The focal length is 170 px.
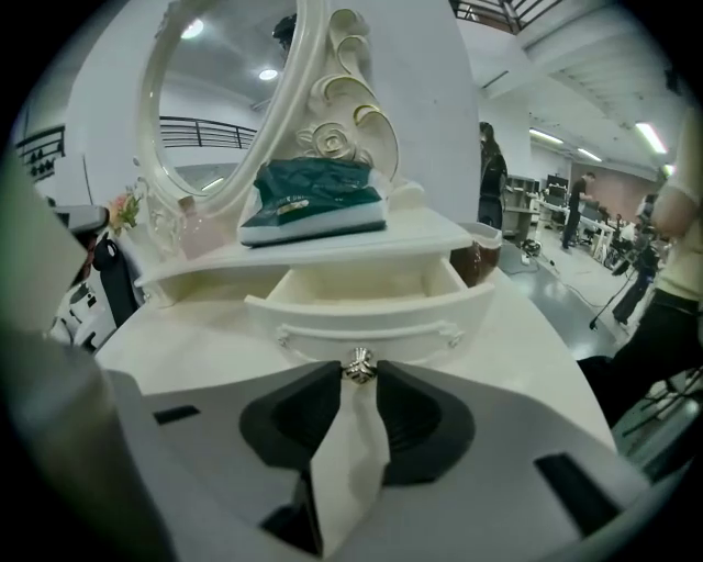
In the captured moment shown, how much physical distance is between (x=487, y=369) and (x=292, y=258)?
0.20 meters

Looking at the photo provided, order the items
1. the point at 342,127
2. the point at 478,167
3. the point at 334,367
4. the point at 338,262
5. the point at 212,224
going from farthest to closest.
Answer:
the point at 212,224
the point at 478,167
the point at 342,127
the point at 338,262
the point at 334,367

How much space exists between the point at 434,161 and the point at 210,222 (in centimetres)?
39.9

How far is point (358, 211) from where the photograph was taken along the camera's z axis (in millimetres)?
137

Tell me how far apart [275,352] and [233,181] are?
27.6 cm

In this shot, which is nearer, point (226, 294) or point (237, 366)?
point (237, 366)

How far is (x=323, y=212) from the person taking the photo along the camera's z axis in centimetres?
13.6

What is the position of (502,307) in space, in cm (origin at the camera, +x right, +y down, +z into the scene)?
(17.4, 3.5, 15.8)

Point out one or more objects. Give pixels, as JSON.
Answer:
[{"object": "small white drawer", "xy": [361, 319]}]

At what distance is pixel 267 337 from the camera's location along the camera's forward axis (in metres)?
0.18

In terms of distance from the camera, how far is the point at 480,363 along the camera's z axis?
114 millimetres

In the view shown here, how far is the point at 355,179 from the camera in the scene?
167 millimetres

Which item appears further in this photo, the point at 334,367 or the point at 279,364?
the point at 279,364

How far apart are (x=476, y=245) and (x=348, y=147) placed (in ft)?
0.63

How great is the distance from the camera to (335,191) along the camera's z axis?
0.14 m

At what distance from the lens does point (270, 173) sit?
5.75 inches

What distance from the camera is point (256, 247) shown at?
170 mm

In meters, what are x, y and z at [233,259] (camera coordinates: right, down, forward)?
(-0.143, -0.022, 0.166)
